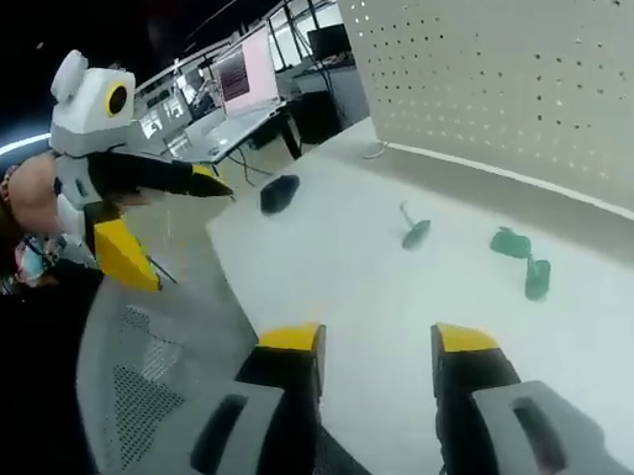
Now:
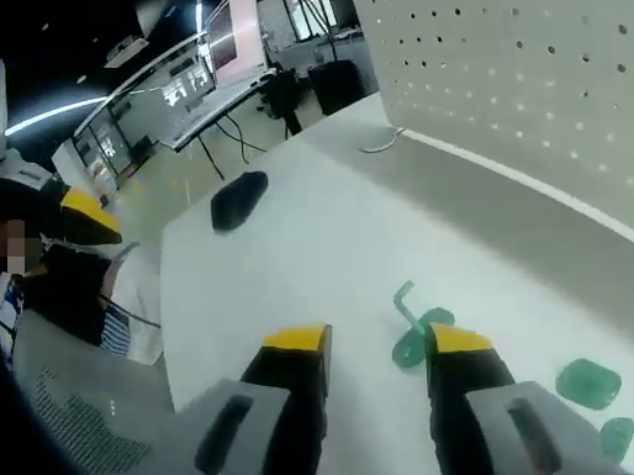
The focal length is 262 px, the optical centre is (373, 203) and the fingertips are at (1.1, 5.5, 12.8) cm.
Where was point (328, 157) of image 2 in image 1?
[341, 163]
